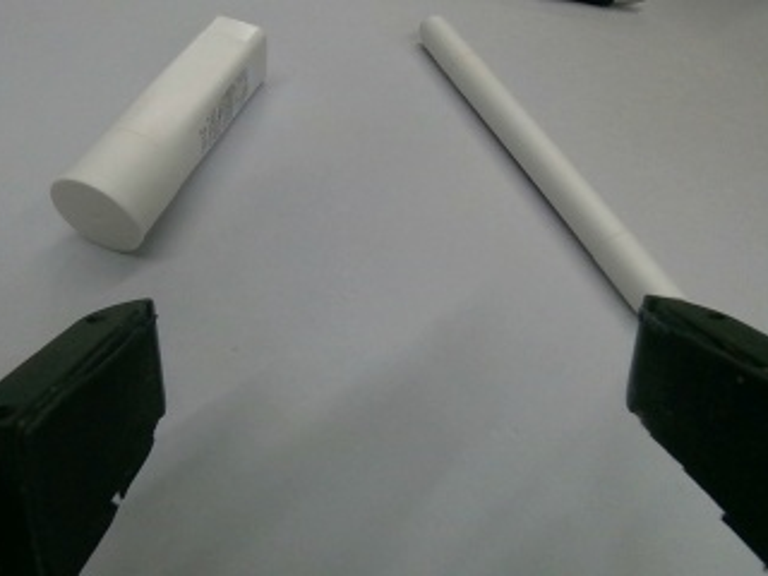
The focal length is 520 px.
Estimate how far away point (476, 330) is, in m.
0.143
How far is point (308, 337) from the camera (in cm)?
13.6
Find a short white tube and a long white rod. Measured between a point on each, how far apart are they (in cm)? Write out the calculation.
Short white tube: at (162, 133), depth ≈ 14.1 cm
Long white rod: at (541, 154), depth ≈ 17.1 cm
Difference across the image ≈ 11.4 cm
Depth difference = 17.1 - 14.1 = 3.0 cm
Distance = √(difference across the image² + depth difference²) = √(11.4² + 3.0²) = 11.8 cm
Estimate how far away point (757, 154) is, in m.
0.201
